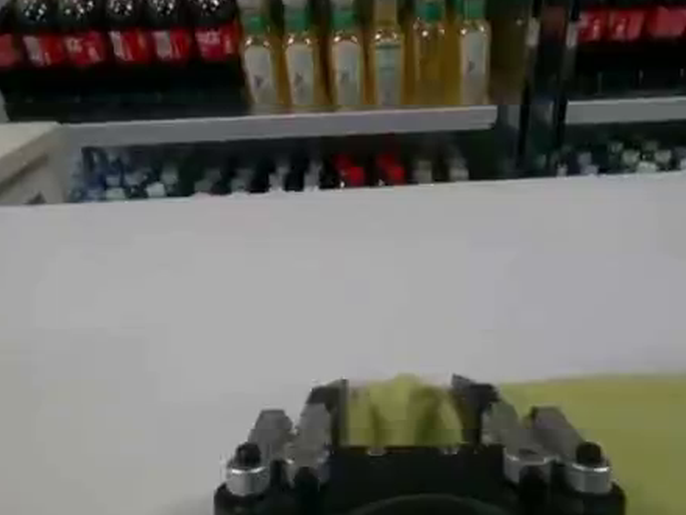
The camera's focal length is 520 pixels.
Operator: Distance from camera: which is greater, pixel [407, 434] or pixel [306, 264]?
Robot: pixel [306, 264]
Operator: Say the depth of pixel [379, 326]. Report lengths in inches. Just the number.
Robot: 10.8
Operator: How far is pixel [289, 311] from me, looking through this camera in inches? Just the number.
Robot: 11.6
Operator: I'd like the distance from the camera to pixel [27, 53]. Report lengths in inches. Just the number.
Robot: 34.7
Operator: Not the pixel distance, the real one: how far is pixel [407, 434] from pixel [289, 311] in inches? Just the number.
Robot: 4.5
